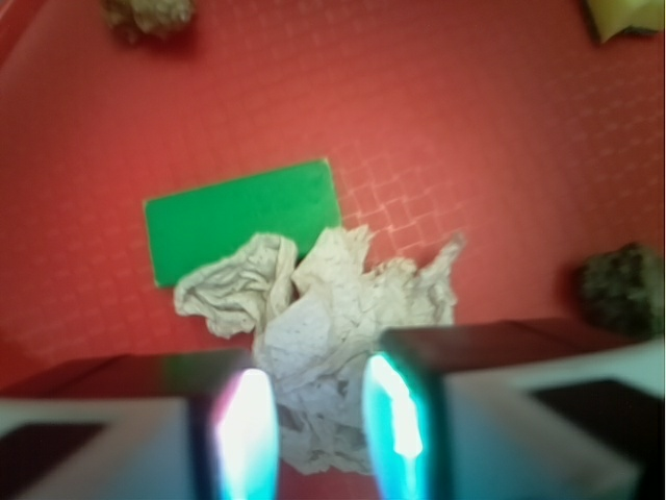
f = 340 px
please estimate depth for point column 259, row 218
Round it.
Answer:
Maybe 10 centimeters.
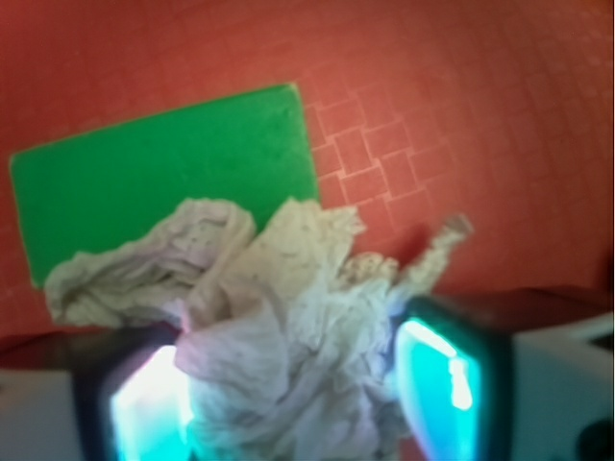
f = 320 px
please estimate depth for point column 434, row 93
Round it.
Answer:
Maybe 7 centimeters.
